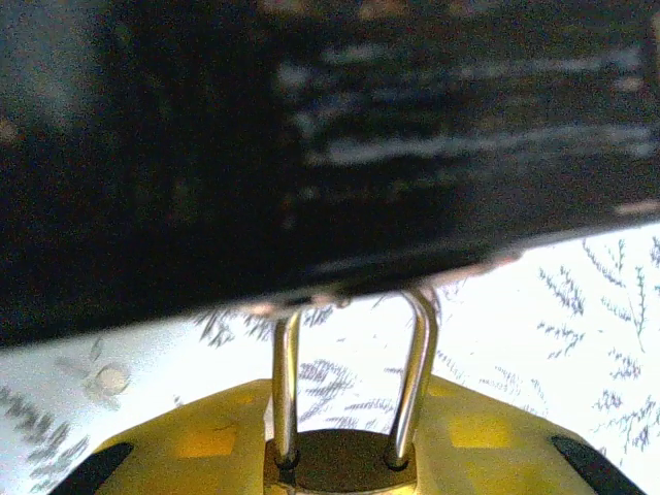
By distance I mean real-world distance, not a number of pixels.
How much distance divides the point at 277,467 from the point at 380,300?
0.06 m

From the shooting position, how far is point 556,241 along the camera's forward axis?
133 millimetres

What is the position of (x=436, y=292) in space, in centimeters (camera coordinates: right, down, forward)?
(3.1, 1.3, 12.2)

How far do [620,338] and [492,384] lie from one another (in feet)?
0.18

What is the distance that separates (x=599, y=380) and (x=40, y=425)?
17.3cm

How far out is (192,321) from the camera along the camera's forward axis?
10.5cm

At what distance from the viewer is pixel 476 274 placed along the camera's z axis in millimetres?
126

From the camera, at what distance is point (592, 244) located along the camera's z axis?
0.449 ft

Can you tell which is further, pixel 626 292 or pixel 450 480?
pixel 626 292

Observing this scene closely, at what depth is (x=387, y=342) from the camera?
0.393ft

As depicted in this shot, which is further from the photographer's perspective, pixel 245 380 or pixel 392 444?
pixel 245 380

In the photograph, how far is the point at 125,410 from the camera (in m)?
0.10

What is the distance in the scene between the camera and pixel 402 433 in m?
0.07

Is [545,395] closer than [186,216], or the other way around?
[186,216]

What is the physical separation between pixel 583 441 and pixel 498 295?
0.07 meters

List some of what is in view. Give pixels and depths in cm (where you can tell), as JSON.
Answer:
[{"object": "padlock", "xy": [340, 466], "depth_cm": 7.5}, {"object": "dark blue painted box", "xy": [309, 134]}]

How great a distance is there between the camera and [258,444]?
6.4cm

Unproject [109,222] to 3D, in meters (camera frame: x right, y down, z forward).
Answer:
(-0.053, -0.006, 0.095)
